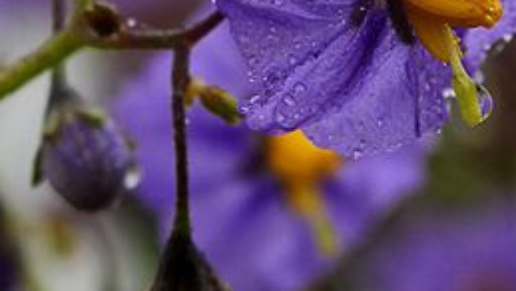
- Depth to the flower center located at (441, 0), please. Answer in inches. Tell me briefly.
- Estimated at 8.3 inches.
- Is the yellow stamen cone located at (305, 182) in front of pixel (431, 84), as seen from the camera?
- no
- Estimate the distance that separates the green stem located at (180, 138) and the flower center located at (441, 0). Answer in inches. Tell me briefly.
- Approximately 0.8 inches.
